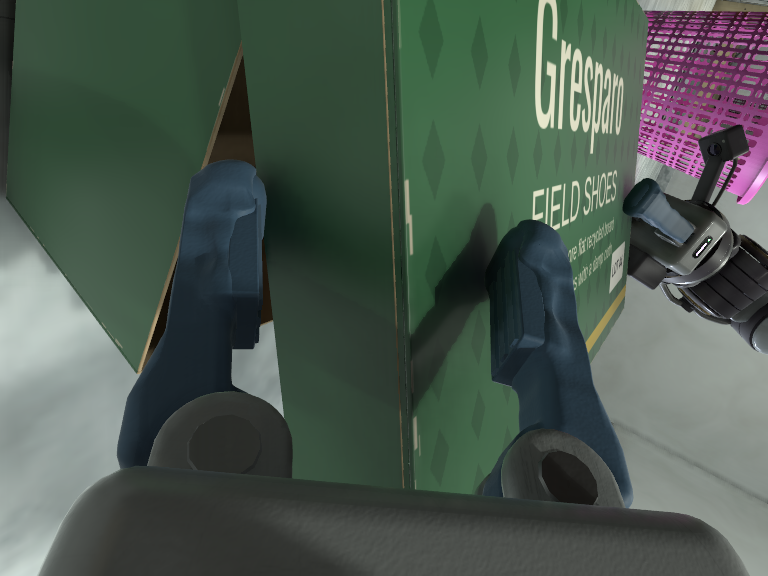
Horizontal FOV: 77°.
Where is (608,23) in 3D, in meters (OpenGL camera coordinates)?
(0.105, 0.124, -0.224)

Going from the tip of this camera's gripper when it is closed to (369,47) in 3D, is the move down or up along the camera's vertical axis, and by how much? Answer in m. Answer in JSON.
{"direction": "up", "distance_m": 0.030}

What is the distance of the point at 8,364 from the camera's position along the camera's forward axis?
0.804ft

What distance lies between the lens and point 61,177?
179 millimetres

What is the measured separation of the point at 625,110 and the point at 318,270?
25.8 centimetres

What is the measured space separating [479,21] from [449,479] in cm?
11.4

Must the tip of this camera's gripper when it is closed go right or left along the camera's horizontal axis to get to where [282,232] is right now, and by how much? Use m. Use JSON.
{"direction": "left", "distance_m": 0.024}

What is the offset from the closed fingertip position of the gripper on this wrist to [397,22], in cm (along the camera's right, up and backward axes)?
(0.2, 3.3, 3.6)

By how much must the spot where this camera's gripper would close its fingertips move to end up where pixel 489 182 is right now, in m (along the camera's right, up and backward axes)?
(0.028, 0.013, -0.005)

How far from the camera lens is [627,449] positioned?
371.6cm

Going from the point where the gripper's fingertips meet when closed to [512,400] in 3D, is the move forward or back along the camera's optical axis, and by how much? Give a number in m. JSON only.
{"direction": "forward", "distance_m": 0.042}

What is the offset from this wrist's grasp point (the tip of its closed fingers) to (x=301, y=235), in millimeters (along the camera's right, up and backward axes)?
(-19, -3, 11)

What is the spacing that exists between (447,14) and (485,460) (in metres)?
0.121

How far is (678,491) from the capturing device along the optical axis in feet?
11.190

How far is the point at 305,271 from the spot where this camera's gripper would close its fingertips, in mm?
23

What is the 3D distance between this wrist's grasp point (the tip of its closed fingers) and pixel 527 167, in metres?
0.059

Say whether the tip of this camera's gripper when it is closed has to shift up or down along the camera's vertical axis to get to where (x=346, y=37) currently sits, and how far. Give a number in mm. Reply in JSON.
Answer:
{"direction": "up", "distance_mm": 33}

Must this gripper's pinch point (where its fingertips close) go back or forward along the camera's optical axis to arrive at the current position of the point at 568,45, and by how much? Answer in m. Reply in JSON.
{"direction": "forward", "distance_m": 0.052}

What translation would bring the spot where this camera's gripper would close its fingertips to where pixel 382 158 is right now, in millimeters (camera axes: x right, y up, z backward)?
(0, 11, 28)

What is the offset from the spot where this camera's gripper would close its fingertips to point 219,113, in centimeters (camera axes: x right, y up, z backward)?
(-4.2, 3.0, -0.1)
